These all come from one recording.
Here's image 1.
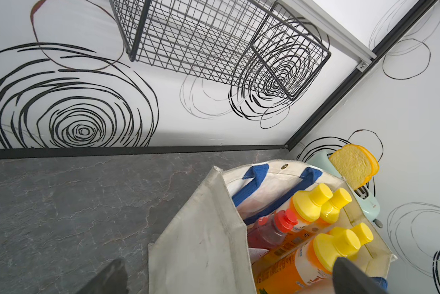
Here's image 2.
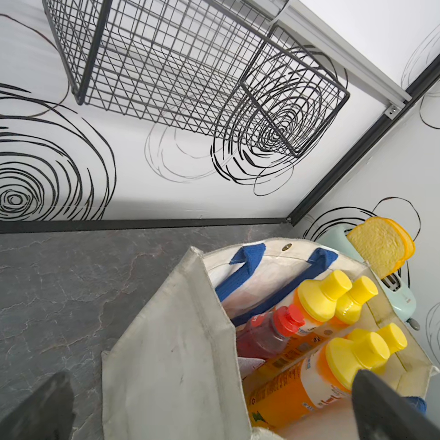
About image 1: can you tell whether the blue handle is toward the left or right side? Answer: Right
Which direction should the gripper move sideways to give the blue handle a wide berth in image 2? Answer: Left
